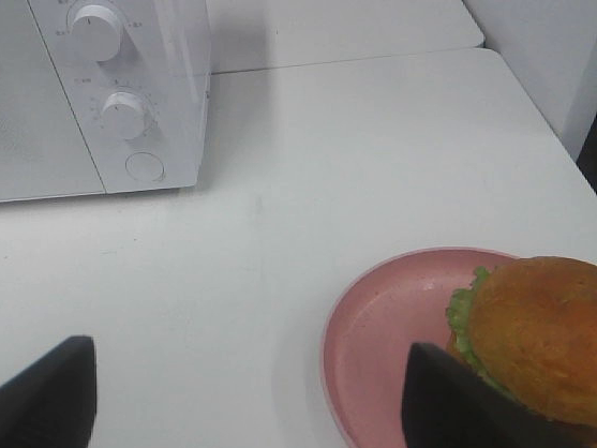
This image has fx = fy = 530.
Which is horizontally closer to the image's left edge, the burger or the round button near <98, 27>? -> the round button
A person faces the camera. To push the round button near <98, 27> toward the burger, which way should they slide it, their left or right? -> left
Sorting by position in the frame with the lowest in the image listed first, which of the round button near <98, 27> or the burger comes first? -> the burger
